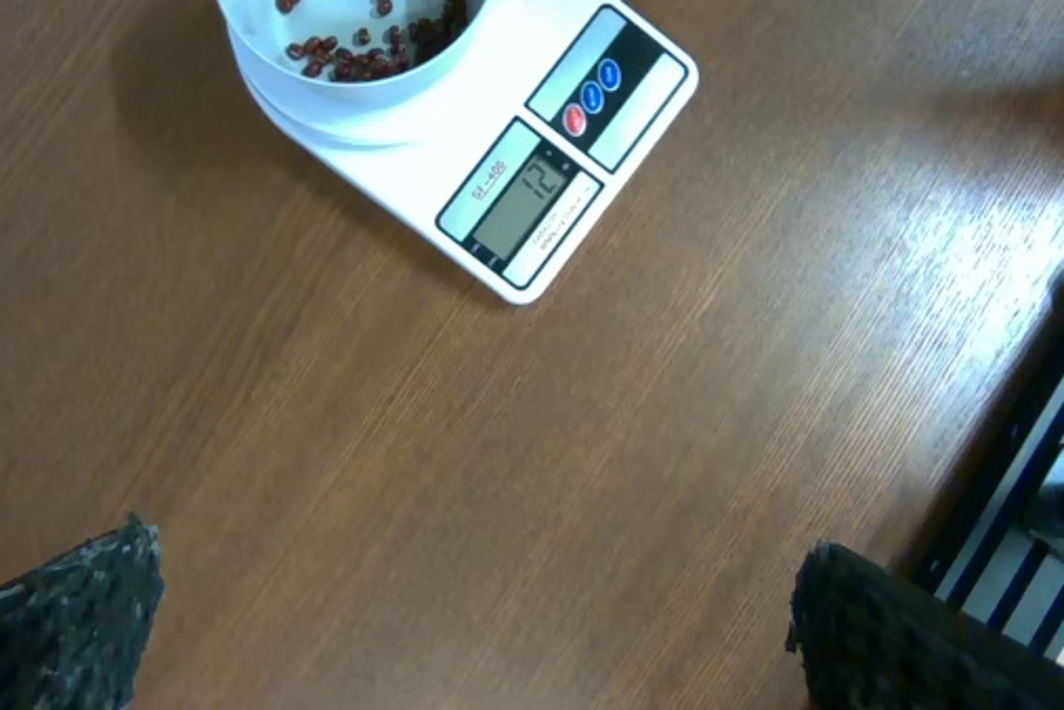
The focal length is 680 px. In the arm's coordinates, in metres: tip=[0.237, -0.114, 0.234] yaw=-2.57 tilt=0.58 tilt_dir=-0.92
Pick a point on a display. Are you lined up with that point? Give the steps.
Display: at (525, 198)
Going straight down, the gripper lands at: (511, 460)
Error right in the image ≈ 0.007 m
Error up in the image ≈ 0.127 m
Image right, in the arm's axes = (cos(yaw), sin(yaw)) = (cos(-2.57), sin(-2.57)) = (-0.841, -0.541)
Image up, in the arm's axes = (-sin(yaw), cos(yaw)) = (0.541, -0.841)
Move = error right · image right + error up · image up = 0.007 · (-0.841, -0.541) + 0.127 · (0.541, -0.841) = (0.063, -0.111) m
Target = tip + move = (0.237, -0.114) + (0.063, -0.111) = (0.300, -0.225) m
Distance to move = √(0.063² + (-0.111)²) = 0.128 m
Lined up (within 0.02 m)? 0.128 ≥ 0.02, so no
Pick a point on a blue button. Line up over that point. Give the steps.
Blue button: at (609, 72)
Going straight down, the gripper lands at: (511, 460)
Error right in the image ≈ 0.047 m
Error up in the image ≈ 0.191 m
Image right, in the arm's axes = (cos(yaw), sin(yaw)) = (cos(-2.57), sin(-2.57)) = (-0.841, -0.541)
Image up, in the arm's axes = (-sin(yaw), cos(yaw)) = (0.541, -0.841)
Move = error right · image right + error up · image up = 0.047 · (-0.841, -0.541) + 0.191 · (0.541, -0.841) = (0.064, -0.186) m
Target = tip + move = (0.237, -0.114) + (0.064, -0.186) = (0.301, -0.300) m
Distance to move = √(0.064² + (-0.186)²) = 0.197 m
Lined up to begin with (within 0.02 m)? 0.197 ≥ 0.02, so no
